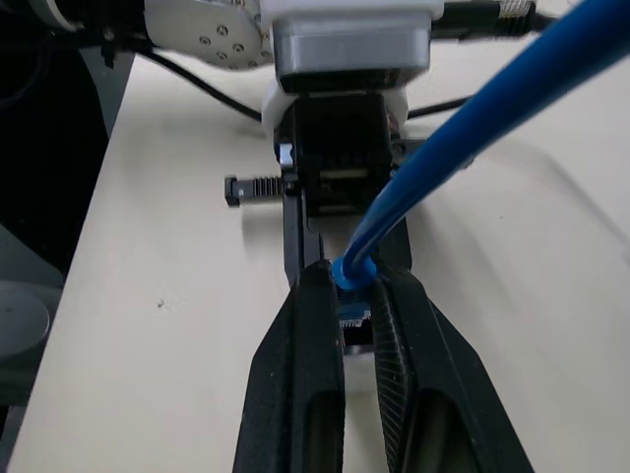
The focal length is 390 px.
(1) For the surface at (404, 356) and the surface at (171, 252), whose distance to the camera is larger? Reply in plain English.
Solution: In this photo, of the surface at (404, 356) and the surface at (171, 252), the more distant one is the surface at (171, 252).
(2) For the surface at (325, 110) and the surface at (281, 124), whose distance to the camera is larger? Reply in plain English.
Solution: In this photo, of the surface at (325, 110) and the surface at (281, 124), the more distant one is the surface at (281, 124).
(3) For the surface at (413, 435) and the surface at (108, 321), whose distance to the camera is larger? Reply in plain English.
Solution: In this photo, of the surface at (413, 435) and the surface at (108, 321), the more distant one is the surface at (108, 321).
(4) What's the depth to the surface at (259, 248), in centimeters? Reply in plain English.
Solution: The surface at (259, 248) appears at a camera distance of 19.2 cm.
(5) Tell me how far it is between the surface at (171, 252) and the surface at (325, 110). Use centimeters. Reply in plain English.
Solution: The straight-line distance between the surface at (171, 252) and the surface at (325, 110) is 10.9 cm.
